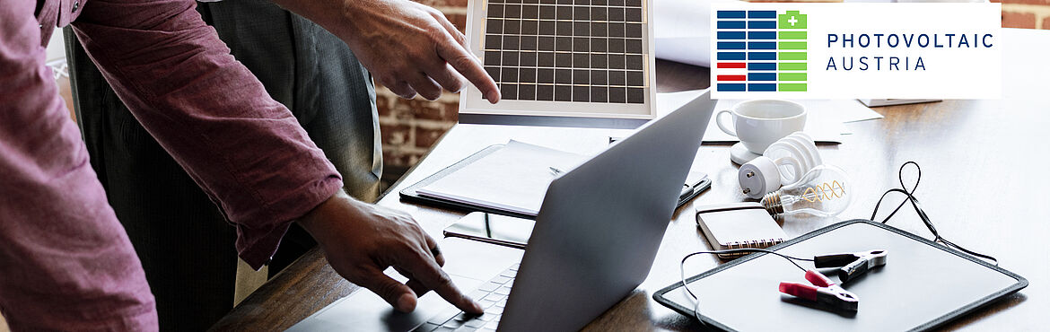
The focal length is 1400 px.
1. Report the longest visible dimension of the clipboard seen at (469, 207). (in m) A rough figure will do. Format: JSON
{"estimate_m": 0.3}
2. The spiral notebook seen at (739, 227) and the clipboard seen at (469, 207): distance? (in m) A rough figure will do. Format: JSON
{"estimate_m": 0.3}
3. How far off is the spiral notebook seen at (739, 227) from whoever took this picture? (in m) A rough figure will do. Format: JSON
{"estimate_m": 1.3}
